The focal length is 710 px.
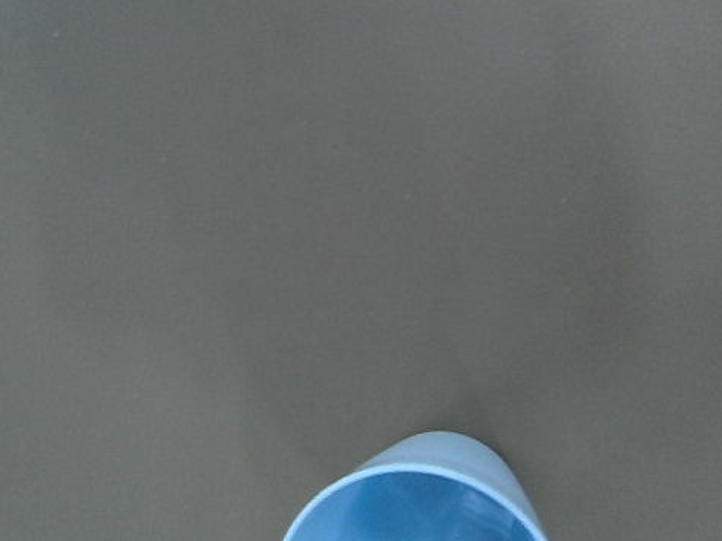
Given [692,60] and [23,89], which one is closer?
[692,60]

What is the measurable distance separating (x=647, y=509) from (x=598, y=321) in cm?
6.8

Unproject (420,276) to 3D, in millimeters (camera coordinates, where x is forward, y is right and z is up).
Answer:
(265, 22, -2)

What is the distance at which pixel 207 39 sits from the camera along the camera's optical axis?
279mm

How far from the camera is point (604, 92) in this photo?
25.4 cm

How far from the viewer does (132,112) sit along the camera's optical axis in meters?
0.285

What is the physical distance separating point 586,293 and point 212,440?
0.500 ft

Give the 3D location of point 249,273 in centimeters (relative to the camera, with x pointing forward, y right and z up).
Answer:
(27.6, -4.4, -0.1)

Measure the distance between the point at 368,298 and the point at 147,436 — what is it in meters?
0.105

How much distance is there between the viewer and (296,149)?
273 mm

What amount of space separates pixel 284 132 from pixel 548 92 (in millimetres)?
100

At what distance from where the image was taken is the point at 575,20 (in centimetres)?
25.6

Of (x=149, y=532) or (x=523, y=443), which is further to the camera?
(x=149, y=532)

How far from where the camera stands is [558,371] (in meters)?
0.257

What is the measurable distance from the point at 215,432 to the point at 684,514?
173 mm

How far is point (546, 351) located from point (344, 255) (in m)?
0.082

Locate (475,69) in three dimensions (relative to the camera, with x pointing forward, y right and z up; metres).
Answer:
(0.262, 0.043, 0.075)

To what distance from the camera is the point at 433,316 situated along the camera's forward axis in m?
0.265

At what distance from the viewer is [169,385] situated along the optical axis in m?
0.282

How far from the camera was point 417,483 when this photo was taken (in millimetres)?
255

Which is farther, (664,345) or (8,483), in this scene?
(8,483)
